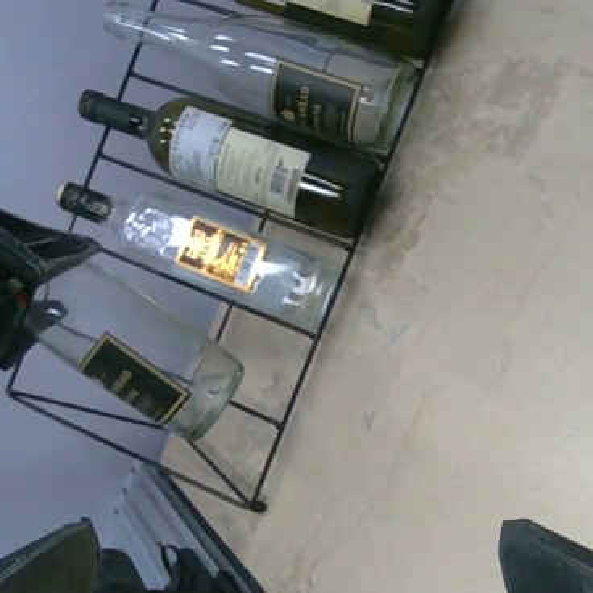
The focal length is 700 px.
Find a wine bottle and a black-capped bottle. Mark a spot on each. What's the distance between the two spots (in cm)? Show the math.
Wine bottle: at (294, 73), depth ≈ 59.2 cm
Black-capped bottle: at (242, 157), depth ≈ 60.5 cm
Offset in the image plane ≈ 8.1 cm
Depth offset = 60.5 − 59.2 = 1.3 cm
Total distance = √(offset in the image plane² + depth offset²) = √(8.1² + 1.3²) = 8.2 cm
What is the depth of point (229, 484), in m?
0.701
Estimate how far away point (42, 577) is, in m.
0.112
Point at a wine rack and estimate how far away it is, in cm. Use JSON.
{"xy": [52, 403], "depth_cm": 83.4}
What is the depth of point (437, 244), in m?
0.564
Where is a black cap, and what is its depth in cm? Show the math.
Location: (81, 200)
Edge pixels: (60, 192), (109, 213)
Size in the image = √((109 − 60)² + (213 − 192)²) = 53 px
Actual size ≈ 5.1 cm
Distance = focal length × actual size / size in the image = 700 × 5.1 / 53 = 67.4 cm
